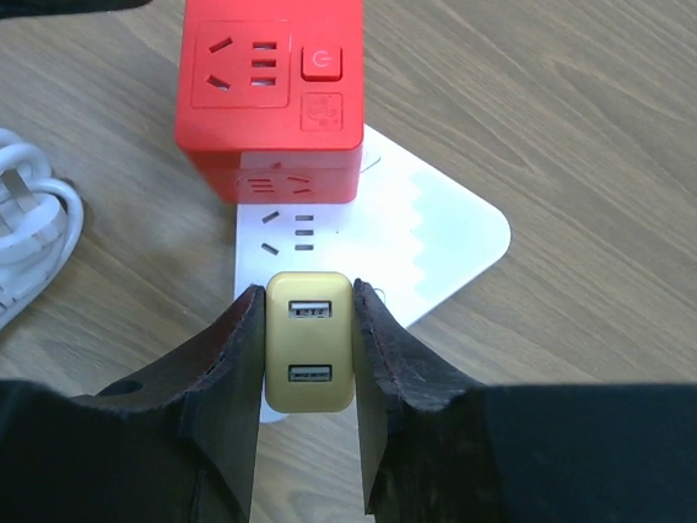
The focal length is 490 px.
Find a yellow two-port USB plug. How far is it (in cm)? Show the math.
Location: (309, 354)
Opposite edges: (310, 273), (310, 411)
Apparent size = 411 - 273 = 138 px
Actual size ~ 3.9 cm
Depth = focal length * actual size / apparent size = 490 * 3.9 / 138 = 13.8 cm
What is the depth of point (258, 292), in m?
0.135
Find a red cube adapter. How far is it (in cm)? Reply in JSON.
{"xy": [273, 75], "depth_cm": 15.3}
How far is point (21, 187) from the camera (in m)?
0.187
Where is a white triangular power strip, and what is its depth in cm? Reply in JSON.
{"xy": [436, 231], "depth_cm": 22.9}
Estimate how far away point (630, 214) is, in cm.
27.4
